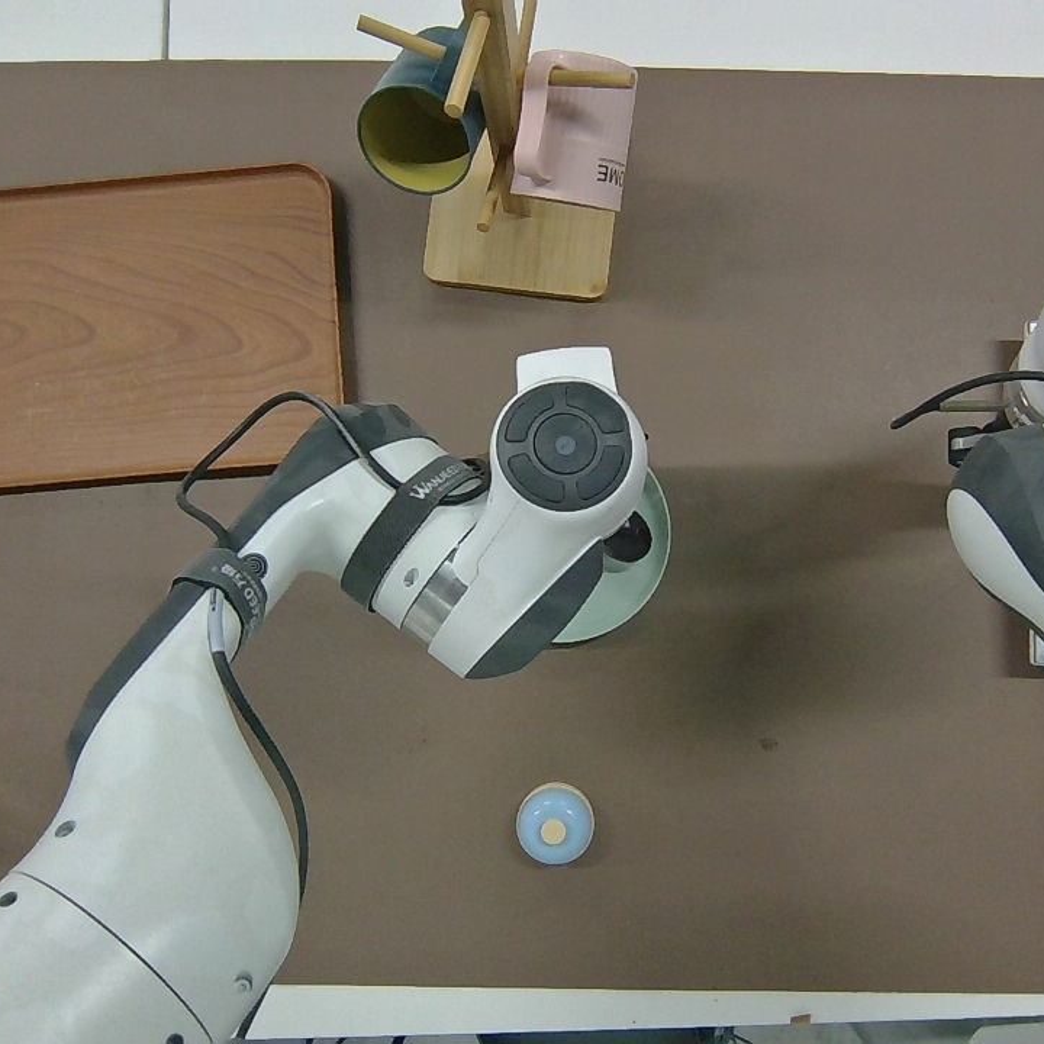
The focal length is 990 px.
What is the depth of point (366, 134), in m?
0.705
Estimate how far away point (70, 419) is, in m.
0.849
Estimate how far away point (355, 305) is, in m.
0.873
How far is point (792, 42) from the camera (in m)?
0.891
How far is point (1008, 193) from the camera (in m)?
0.880
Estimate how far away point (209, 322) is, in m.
0.856
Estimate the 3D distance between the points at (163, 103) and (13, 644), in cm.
48.9
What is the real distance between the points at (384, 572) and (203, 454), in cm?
39.1
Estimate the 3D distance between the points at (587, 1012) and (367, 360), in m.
0.580
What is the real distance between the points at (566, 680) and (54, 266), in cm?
57.4
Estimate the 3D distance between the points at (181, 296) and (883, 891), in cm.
78.0
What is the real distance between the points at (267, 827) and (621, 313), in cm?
57.9
